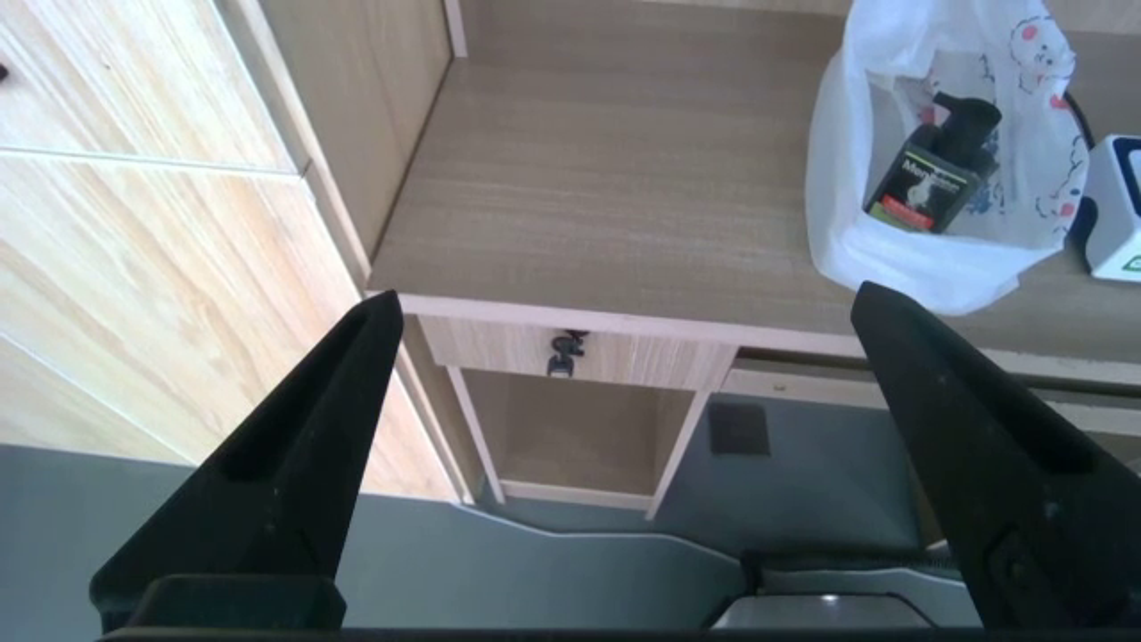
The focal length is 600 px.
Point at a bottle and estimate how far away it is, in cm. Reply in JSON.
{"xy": [945, 166], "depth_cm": 41.8}
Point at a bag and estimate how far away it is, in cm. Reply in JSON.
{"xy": [965, 47], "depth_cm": 55.3}
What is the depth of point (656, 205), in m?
0.520
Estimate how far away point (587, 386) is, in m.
1.053
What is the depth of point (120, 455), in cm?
104.7
